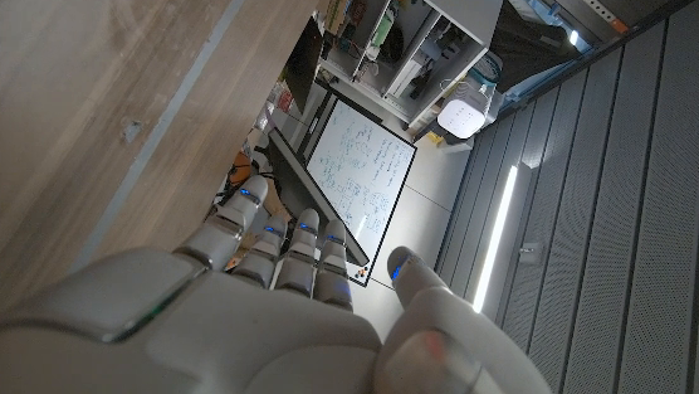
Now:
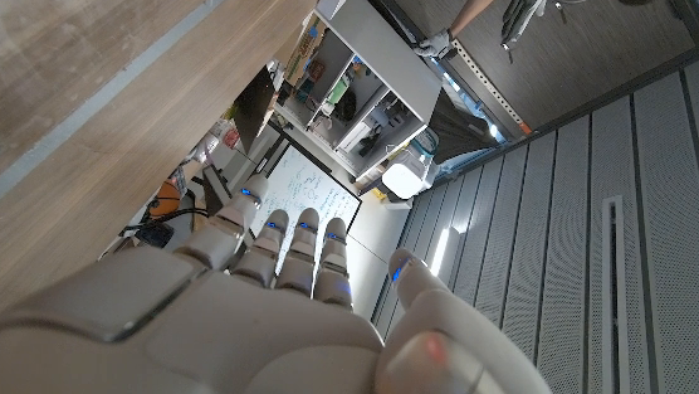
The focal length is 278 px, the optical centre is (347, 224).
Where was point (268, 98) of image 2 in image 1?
[316, 52]
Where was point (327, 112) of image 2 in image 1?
[373, 57]
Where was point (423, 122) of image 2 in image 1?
[482, 46]
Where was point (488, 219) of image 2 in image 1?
[567, 148]
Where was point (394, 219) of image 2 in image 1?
[453, 163]
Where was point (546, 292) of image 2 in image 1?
[644, 223]
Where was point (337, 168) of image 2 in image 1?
[388, 116]
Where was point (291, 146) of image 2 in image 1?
[339, 101]
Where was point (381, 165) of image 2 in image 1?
[436, 105]
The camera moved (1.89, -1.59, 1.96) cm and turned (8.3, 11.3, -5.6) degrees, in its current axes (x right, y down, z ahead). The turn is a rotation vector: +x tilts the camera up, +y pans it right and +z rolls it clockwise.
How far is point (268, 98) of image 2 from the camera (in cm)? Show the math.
Same point in image 1: (316, 52)
Lens distortion: small, but non-square pixels can throw off triangulation
Estimated depth: about 71.0 cm
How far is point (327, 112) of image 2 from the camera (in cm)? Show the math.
Same point in image 1: (373, 57)
Lens distortion: small, but non-square pixels can throw off triangulation
Estimated depth: about 229.4 cm
